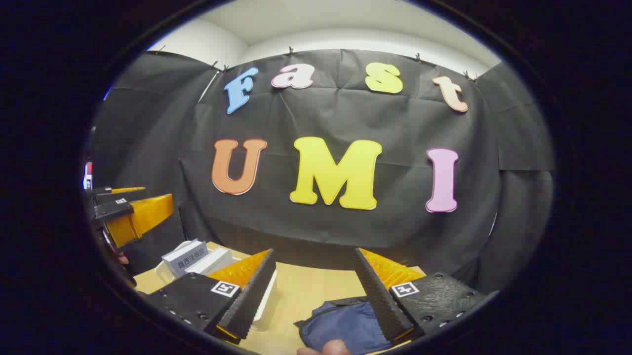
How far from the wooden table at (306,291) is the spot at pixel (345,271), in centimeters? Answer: 20.9
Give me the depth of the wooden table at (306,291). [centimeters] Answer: 42.8
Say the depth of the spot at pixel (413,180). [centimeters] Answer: 53.7
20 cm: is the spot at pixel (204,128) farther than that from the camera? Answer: yes
